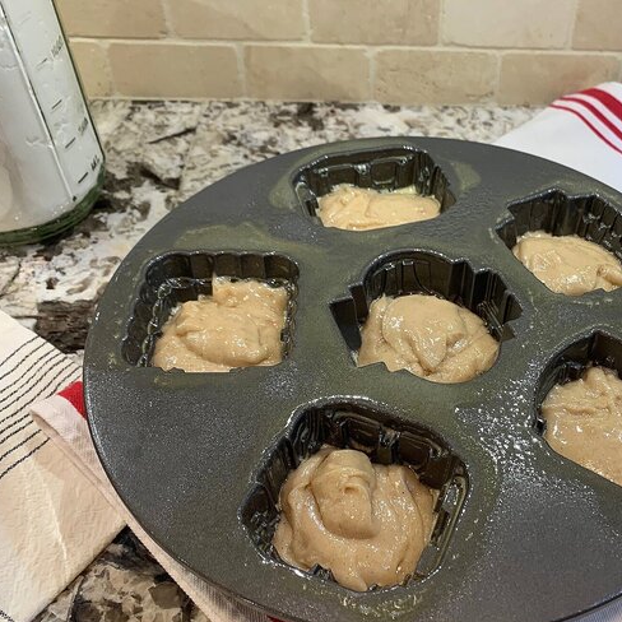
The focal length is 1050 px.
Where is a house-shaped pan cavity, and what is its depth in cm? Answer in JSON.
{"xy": [379, 450], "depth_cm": 49.9}
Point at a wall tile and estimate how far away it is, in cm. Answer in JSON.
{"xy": [175, 70], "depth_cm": 76.5}
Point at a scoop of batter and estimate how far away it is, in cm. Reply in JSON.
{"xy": [354, 519], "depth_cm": 45.7}
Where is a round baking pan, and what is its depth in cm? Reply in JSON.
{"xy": [405, 418], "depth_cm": 48.2}
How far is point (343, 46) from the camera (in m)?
0.755
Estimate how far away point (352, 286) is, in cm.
53.9
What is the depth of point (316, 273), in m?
0.543
